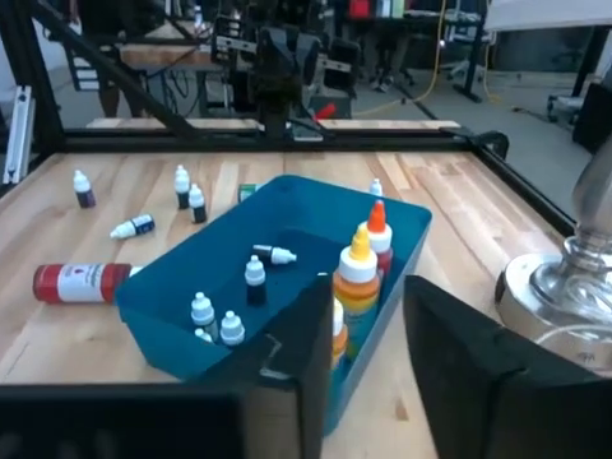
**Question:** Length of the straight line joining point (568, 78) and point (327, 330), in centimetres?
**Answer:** 560.2 centimetres

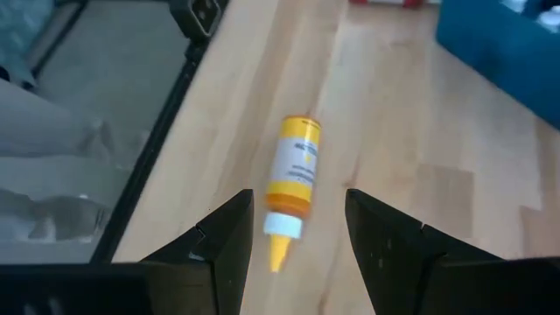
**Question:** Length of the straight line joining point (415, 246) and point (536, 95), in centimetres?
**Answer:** 24.2 centimetres

